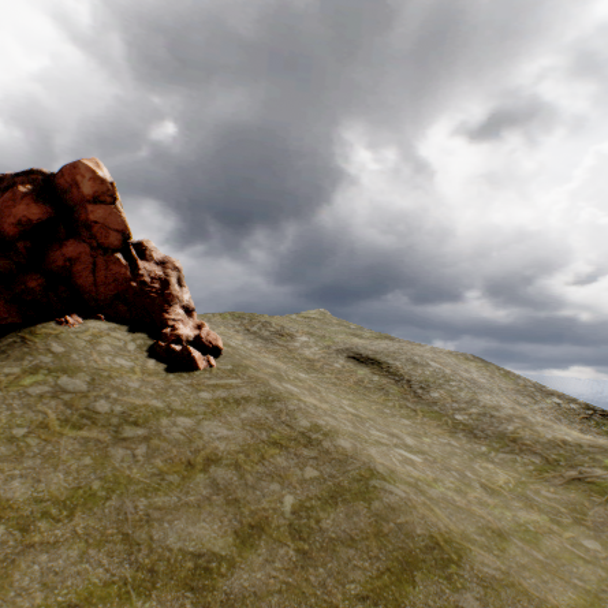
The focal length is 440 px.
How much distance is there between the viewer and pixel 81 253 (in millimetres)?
21913

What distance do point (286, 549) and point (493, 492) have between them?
1363cm

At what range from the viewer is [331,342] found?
162 feet

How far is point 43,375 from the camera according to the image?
646 inches

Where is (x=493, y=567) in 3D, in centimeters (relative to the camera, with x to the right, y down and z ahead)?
(577, 806, 1276)

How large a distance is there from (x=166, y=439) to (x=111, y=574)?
5.24 m

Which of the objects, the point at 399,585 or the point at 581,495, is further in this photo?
the point at 581,495

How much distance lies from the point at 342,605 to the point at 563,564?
32.2 feet

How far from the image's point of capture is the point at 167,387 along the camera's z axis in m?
18.4

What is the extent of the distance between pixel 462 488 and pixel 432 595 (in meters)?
8.76

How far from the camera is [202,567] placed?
35.0 feet

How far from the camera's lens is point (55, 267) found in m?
21.8

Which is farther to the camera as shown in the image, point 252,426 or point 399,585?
point 252,426

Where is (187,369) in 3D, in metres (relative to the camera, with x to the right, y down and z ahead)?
(-5.41, 3.17, 20.41)

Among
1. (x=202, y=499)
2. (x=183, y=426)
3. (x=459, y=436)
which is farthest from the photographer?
(x=459, y=436)

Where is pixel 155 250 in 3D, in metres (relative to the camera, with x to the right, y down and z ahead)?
(-8.79, -3.00, 26.23)

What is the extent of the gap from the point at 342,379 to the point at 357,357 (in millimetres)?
6283

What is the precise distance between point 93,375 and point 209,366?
5410 mm

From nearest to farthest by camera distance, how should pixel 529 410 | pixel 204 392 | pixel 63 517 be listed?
pixel 63 517, pixel 204 392, pixel 529 410

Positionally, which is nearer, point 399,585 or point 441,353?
point 399,585

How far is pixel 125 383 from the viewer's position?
17.4 m

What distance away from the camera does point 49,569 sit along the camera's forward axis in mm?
9696

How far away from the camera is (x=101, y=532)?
10960 millimetres
